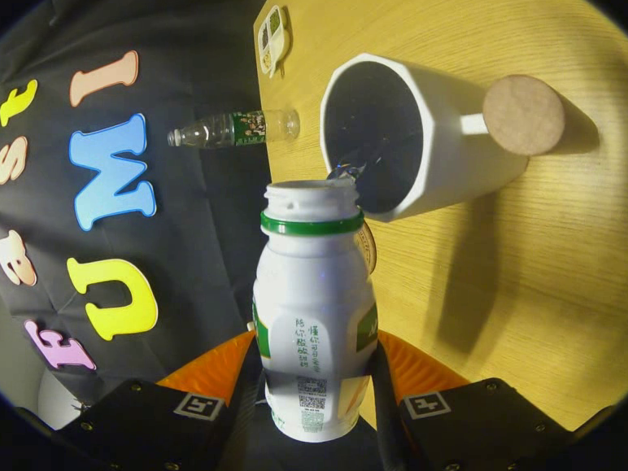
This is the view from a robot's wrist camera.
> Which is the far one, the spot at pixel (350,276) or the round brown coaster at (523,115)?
the spot at pixel (350,276)
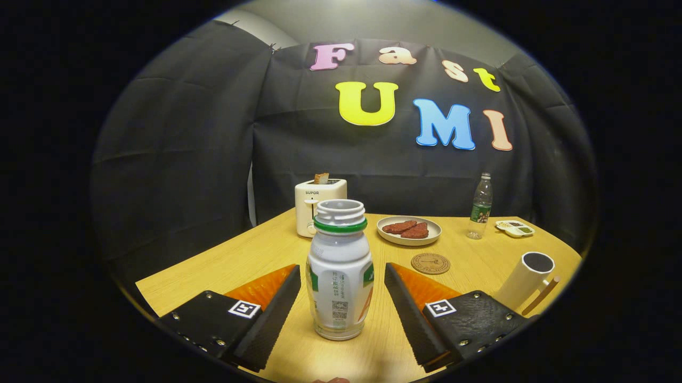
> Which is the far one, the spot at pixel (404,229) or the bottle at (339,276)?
the spot at pixel (404,229)
